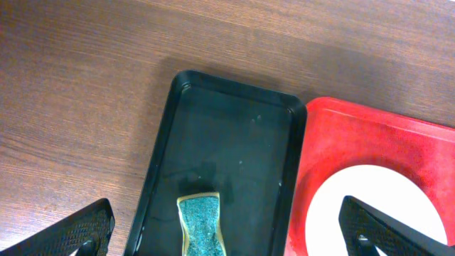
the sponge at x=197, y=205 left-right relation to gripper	left
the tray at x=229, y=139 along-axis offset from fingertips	23 cm
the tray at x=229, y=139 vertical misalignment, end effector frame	down 9 cm
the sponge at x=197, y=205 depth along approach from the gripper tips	15 cm
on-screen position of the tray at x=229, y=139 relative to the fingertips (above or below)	above
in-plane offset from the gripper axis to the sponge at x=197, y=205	left 4 cm and down 14 cm
